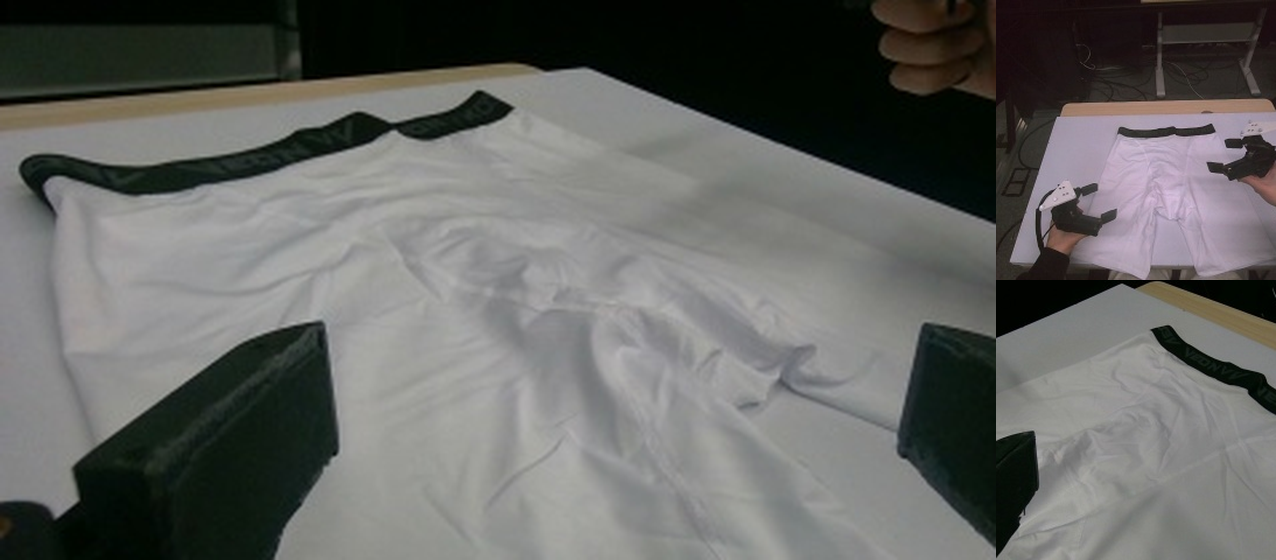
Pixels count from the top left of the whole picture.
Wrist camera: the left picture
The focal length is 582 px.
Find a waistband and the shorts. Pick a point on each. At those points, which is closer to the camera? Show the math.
Waistband: at (244, 159), depth ≈ 33.5 cm
Shorts: at (535, 315), depth ≈ 25.3 cm
Comparison: 25.3 < 33.5
Closer to the camera: shorts
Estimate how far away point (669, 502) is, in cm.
19.2
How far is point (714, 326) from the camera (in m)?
0.281
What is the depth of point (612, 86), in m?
0.640
